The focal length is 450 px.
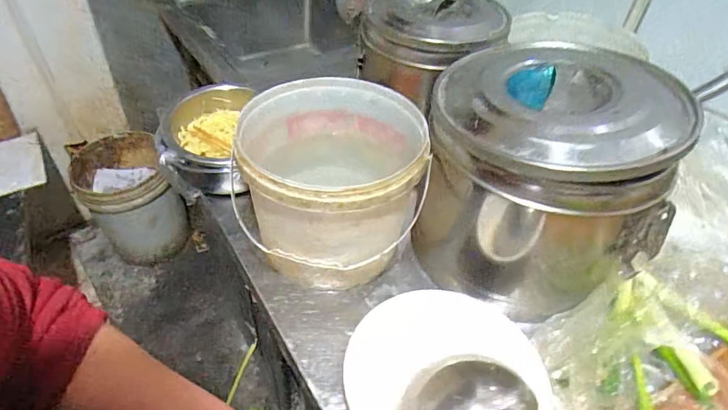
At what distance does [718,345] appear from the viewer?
537 millimetres

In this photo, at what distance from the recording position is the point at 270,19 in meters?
1.375

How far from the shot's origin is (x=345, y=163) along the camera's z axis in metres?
0.653

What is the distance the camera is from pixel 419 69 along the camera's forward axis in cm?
63.5

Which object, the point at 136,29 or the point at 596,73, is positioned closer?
the point at 596,73

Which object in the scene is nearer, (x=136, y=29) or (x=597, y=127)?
(x=597, y=127)

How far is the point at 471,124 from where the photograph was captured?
0.469 metres

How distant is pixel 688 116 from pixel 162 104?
1.320 m

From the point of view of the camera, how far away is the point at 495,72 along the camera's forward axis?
20.76 inches

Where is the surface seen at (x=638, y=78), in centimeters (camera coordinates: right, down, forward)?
(29.6, -13.6, 48.7)

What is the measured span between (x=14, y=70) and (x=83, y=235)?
0.545m

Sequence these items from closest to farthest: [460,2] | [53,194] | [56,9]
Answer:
[460,2] → [56,9] → [53,194]

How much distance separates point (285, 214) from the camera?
48.1 cm

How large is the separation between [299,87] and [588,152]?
0.353 meters

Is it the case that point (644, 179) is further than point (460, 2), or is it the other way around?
point (460, 2)

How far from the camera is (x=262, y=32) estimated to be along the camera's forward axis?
141.8cm

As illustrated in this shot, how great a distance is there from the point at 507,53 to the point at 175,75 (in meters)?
1.061

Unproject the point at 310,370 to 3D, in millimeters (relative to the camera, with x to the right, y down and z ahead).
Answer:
(-60, 187, 506)

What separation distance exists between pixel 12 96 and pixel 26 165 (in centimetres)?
27.6

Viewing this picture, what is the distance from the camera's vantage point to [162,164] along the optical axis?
639mm

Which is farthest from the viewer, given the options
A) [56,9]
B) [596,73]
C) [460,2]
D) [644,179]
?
[56,9]

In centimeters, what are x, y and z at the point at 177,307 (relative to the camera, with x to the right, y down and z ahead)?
(-61.7, 33.7, 146.4)

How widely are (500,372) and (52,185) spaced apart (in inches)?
59.66
